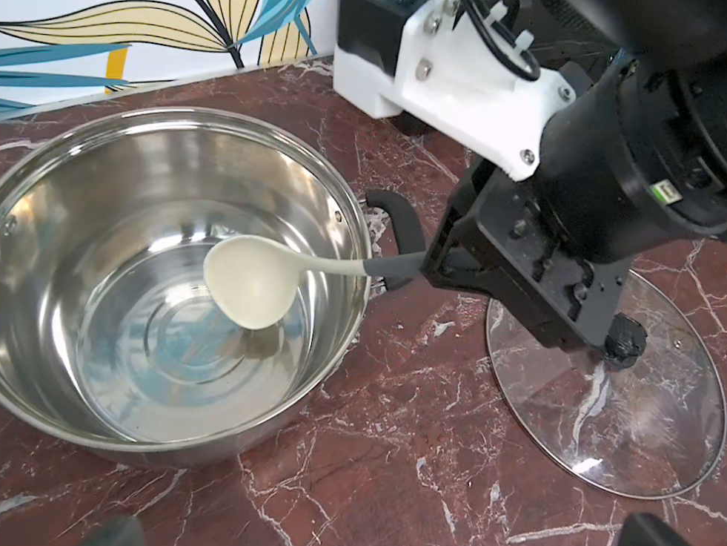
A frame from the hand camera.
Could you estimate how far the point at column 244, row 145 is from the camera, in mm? 419
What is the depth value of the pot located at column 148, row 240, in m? 0.438
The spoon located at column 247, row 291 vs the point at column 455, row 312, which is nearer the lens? spoon located at column 247, row 291
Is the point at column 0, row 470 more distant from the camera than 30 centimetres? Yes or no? Yes
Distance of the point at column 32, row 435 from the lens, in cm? 37.4
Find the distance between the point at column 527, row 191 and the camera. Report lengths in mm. 175
